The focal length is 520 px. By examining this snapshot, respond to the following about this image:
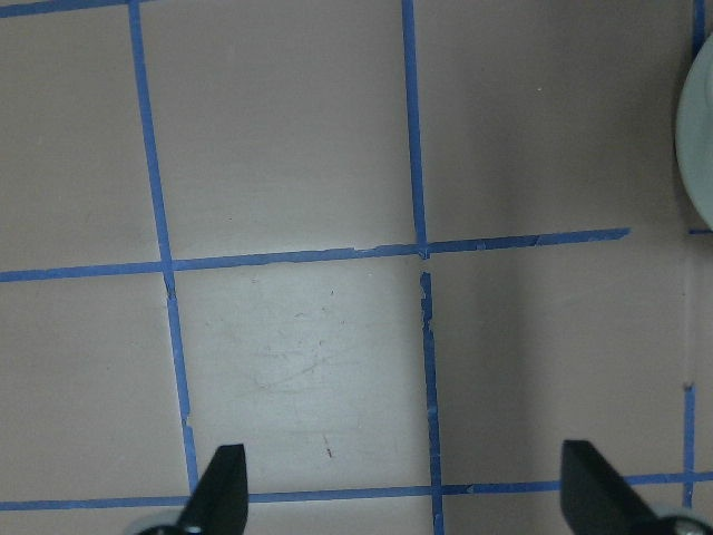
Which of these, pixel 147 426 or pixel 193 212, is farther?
pixel 147 426

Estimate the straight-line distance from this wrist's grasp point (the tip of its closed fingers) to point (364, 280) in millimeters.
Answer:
321

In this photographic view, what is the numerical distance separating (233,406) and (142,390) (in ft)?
0.300

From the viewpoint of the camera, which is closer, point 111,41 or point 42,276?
point 111,41

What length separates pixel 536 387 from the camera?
48.7 cm

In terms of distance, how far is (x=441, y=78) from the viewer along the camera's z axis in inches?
17.67

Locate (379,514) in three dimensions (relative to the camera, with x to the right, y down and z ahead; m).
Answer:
(0.018, 0.247, 0.513)

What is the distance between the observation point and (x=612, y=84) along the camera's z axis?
1.453 ft

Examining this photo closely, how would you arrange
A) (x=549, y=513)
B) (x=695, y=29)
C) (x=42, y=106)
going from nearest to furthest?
(x=695, y=29) < (x=42, y=106) < (x=549, y=513)

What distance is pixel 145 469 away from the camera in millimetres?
518

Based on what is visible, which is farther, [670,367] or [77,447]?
[77,447]

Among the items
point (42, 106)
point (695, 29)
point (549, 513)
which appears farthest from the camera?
point (549, 513)

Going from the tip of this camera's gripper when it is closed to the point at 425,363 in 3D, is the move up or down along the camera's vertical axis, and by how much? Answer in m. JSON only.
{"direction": "down", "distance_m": 0.034}

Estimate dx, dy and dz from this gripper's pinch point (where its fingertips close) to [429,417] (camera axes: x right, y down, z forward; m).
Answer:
(0.054, 0.087, 0.335)

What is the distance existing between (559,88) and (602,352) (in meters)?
0.242

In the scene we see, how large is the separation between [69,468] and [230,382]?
194mm

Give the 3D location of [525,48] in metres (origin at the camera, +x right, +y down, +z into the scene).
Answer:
(0.141, -0.187, 0.442)

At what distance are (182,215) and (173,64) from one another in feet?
0.440

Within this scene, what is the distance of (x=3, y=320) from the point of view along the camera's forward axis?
50.0cm

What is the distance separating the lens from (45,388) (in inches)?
20.05

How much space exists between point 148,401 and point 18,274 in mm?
174

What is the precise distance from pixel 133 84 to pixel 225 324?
0.233m

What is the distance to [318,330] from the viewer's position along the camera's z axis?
488 mm

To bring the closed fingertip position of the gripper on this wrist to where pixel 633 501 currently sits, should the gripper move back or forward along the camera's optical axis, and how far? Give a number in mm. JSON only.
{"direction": "back", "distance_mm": 48}

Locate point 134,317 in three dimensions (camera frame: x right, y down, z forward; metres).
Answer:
(-0.218, 0.048, 0.494)

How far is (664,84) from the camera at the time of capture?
17.36 inches

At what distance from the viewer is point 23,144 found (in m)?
0.473
